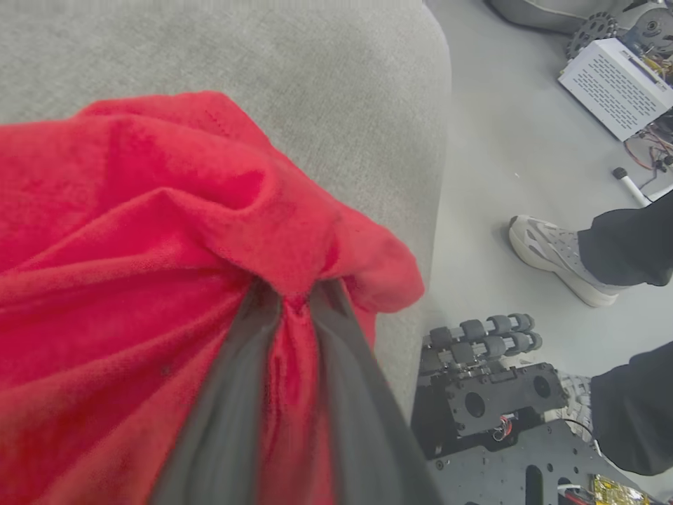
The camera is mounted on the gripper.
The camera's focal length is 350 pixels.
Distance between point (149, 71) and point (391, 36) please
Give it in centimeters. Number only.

19.0

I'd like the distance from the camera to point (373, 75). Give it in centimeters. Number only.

22.5

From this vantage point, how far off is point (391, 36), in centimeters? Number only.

25.4

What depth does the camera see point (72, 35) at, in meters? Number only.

0.125

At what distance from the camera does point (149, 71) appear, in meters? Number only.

0.135

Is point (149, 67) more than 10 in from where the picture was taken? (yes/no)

no

